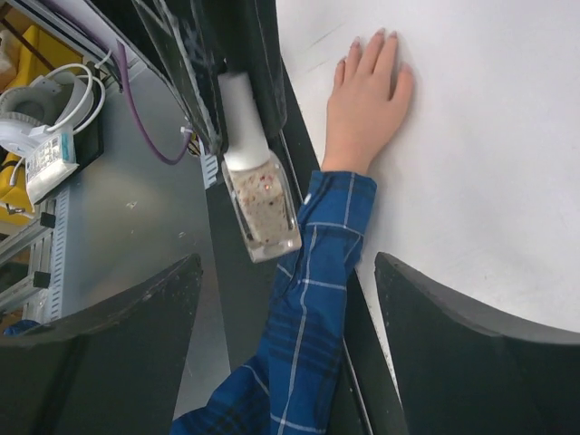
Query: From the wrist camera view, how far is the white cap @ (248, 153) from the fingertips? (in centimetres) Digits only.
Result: 5
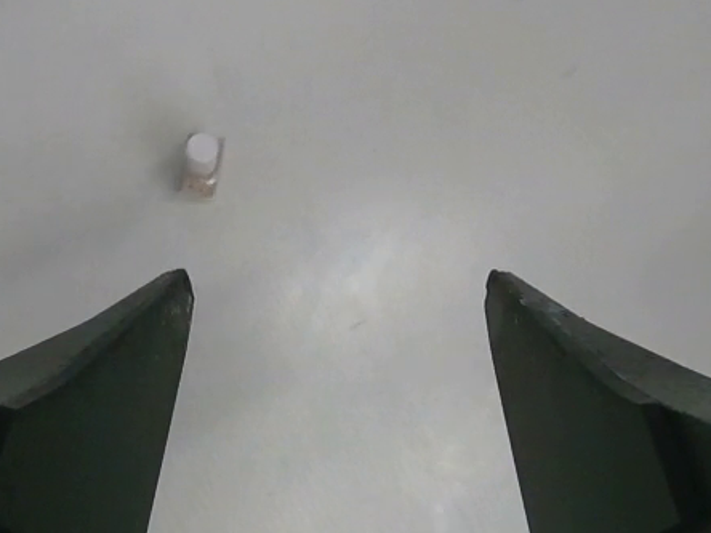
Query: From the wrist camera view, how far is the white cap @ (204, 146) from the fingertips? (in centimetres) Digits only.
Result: 22
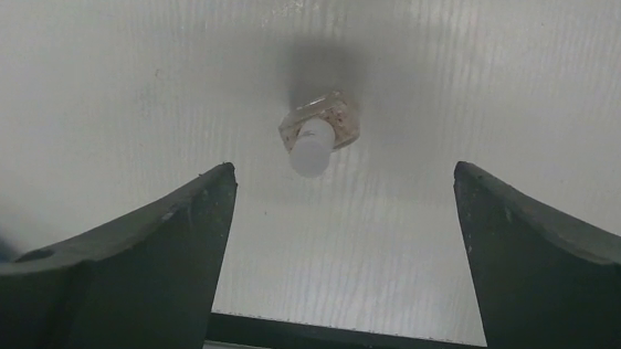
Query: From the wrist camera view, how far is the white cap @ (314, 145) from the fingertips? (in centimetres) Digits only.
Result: 3
